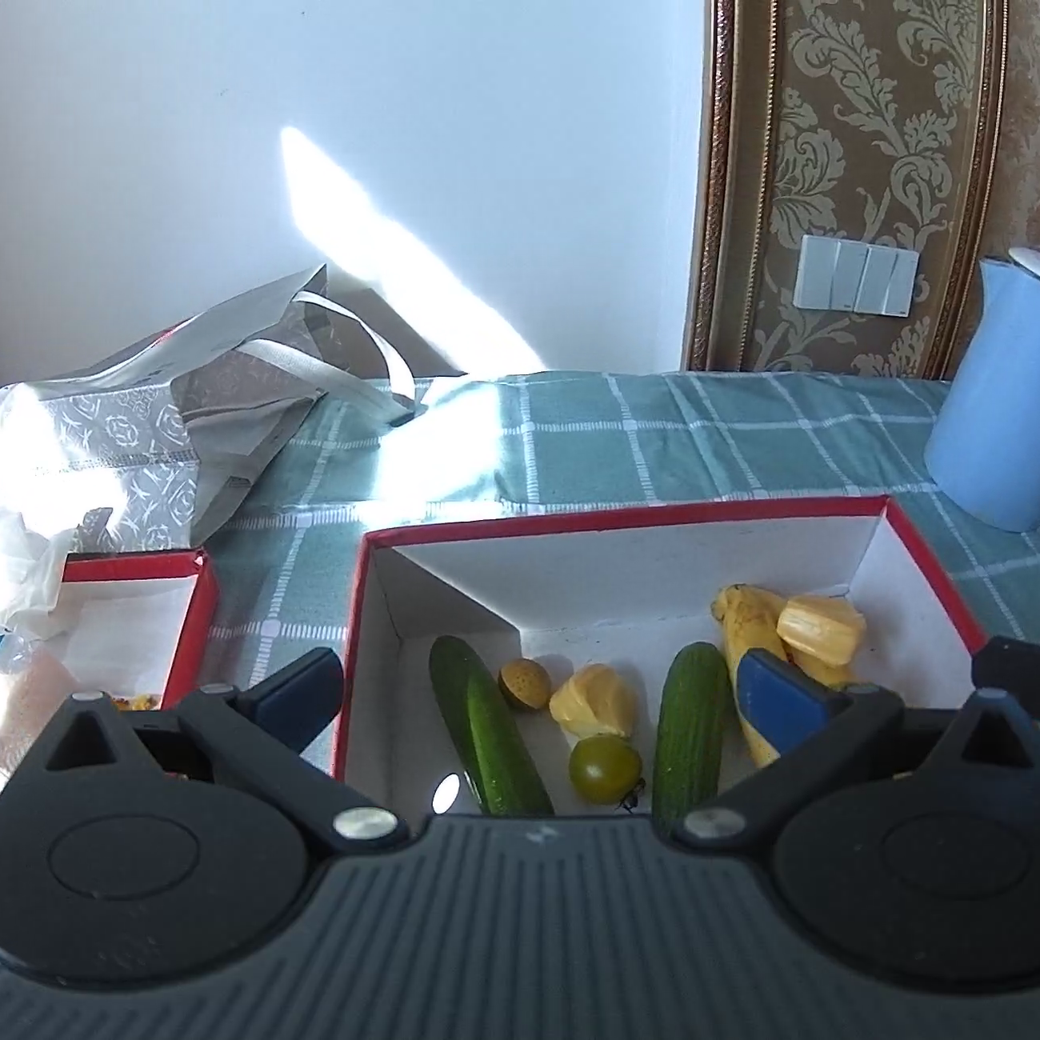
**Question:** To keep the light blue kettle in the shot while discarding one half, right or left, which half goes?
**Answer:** left

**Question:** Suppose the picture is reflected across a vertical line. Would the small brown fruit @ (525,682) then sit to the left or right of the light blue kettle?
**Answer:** right

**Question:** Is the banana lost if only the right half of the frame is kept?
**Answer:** no

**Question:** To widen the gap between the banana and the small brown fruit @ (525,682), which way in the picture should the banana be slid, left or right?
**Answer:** right

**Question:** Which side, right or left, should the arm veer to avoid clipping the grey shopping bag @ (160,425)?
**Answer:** right

